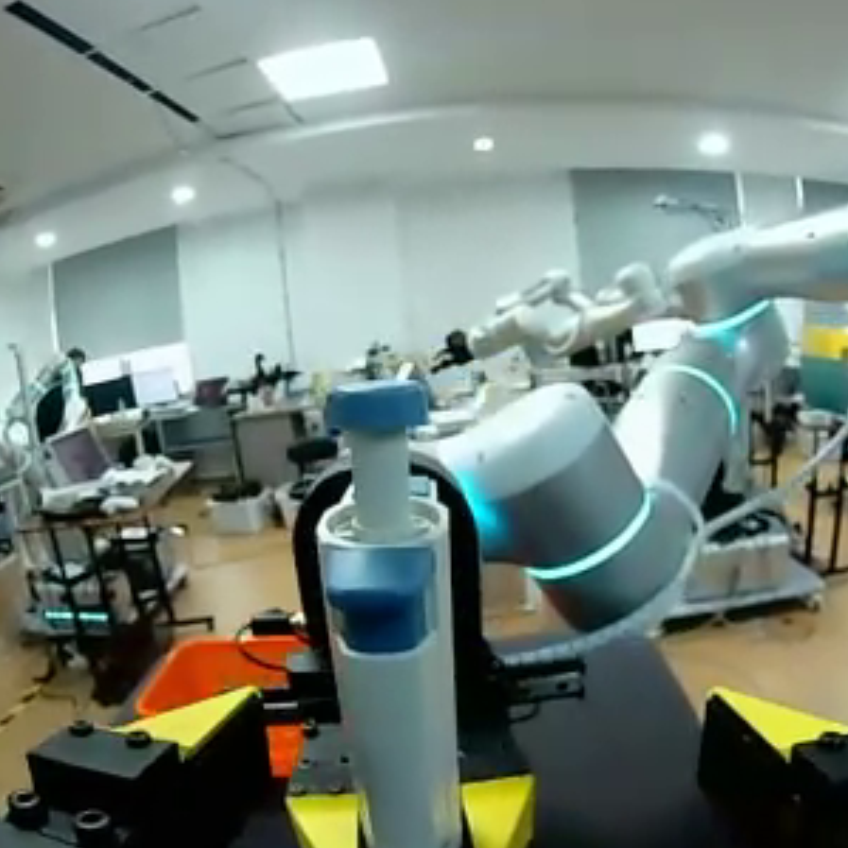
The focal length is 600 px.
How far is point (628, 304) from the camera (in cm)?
161.3
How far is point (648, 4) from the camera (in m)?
2.023
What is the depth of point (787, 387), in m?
4.471
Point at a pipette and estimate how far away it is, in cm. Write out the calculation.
Position in the image: (392, 701)
Opposite edges: (336, 672), (455, 666)
Apparent size = sqrt((455 - 336)^2 + (672 - 666)^2) = 119 px
True size: about 2.3 cm
Distance = focal length * true size / apparent size = 600 * 2.3 / 119 = 11.6 cm
